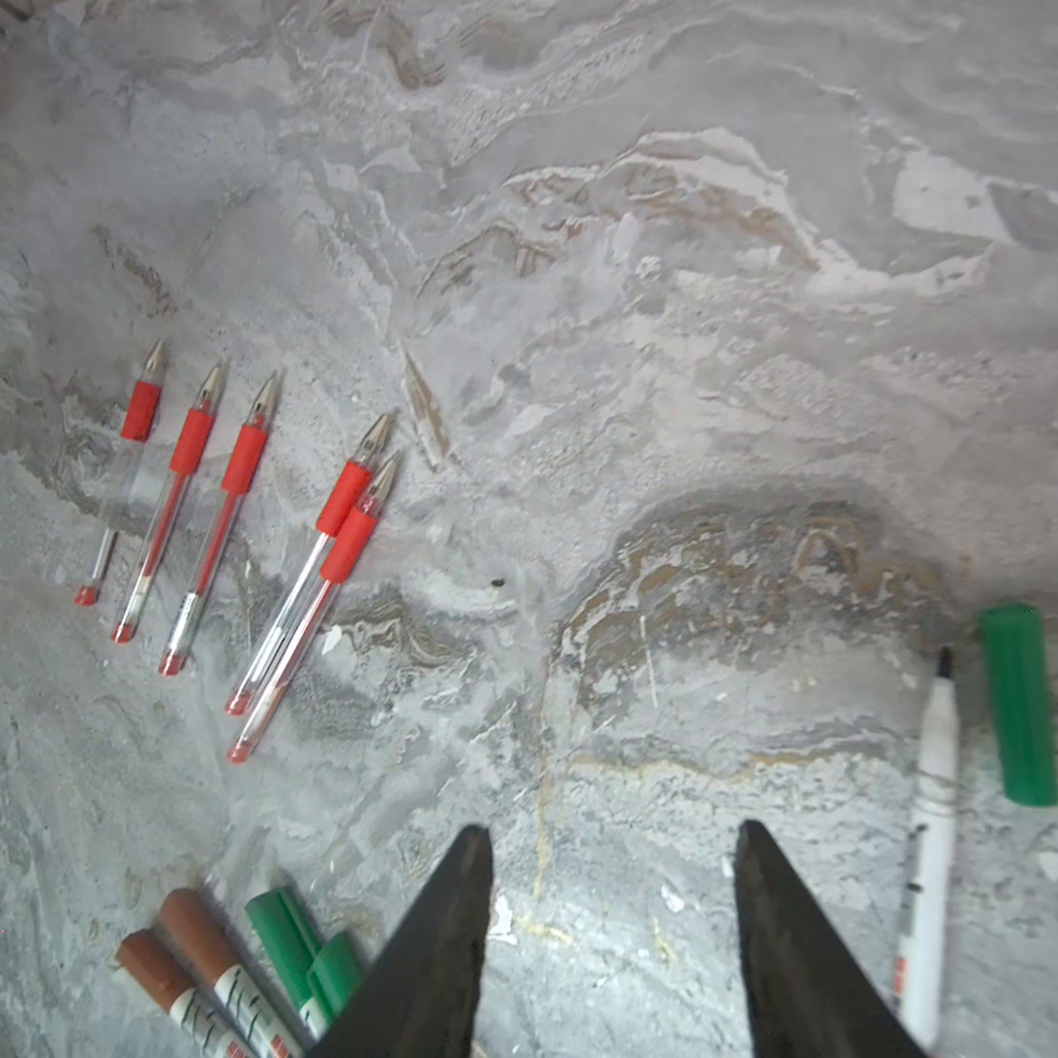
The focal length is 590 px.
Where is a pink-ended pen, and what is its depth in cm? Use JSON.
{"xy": [195, 435], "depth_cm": 29.1}
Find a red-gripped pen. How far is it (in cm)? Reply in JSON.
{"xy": [142, 406], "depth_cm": 31.4}
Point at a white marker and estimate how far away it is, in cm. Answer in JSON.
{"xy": [918, 975], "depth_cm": 14.5}
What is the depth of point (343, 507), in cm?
23.8
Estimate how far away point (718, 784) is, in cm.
17.1
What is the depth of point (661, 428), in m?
0.195
